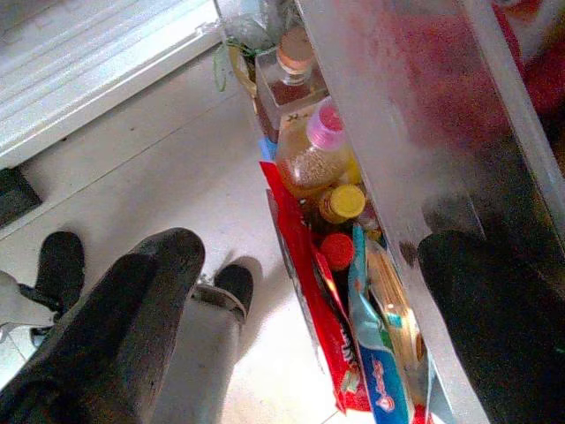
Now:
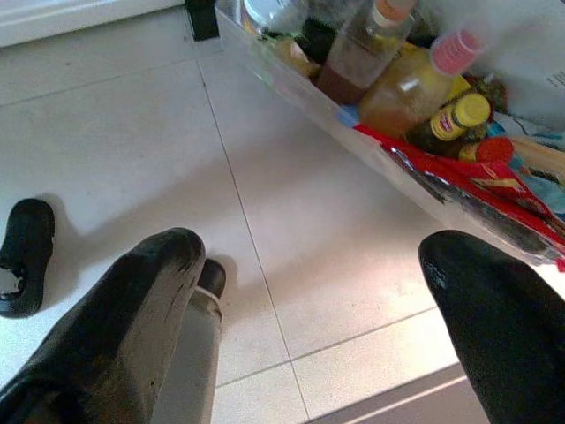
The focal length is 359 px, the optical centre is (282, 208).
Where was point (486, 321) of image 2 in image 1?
on the gripper
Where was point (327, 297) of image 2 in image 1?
hidden
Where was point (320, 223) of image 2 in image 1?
hidden
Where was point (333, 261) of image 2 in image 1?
hidden
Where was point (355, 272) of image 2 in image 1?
hidden
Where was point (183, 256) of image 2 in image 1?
on the gripper
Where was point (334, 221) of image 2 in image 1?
hidden
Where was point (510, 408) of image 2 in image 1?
on the gripper
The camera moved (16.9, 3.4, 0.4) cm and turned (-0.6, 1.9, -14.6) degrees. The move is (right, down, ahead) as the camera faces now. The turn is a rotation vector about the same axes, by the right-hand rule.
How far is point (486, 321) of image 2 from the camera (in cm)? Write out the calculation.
In image 1: it moves with the camera, so can't triangulate
Depth ≈ 7.2 cm
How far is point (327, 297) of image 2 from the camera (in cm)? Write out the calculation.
In image 1: hidden, so can't triangulate
Depth ≈ 63.3 cm
